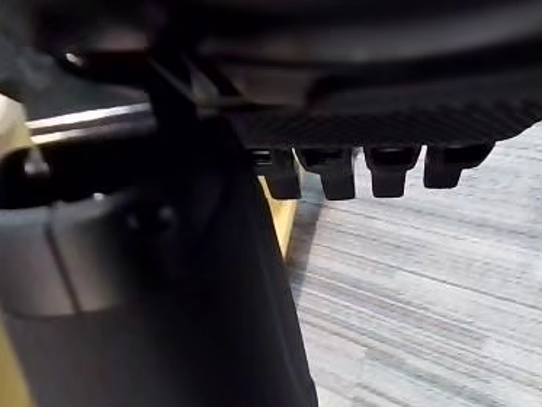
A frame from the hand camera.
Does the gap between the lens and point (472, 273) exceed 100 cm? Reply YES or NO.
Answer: NO
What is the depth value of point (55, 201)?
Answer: Somewhere near 5.6 cm.
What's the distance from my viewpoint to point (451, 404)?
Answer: Looks like 53.6 cm.
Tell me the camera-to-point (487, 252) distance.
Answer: The camera is 53.8 cm from point (487, 252).
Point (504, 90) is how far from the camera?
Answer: That's 5.3 cm.
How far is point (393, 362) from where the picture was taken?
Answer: Approximately 59.5 cm.
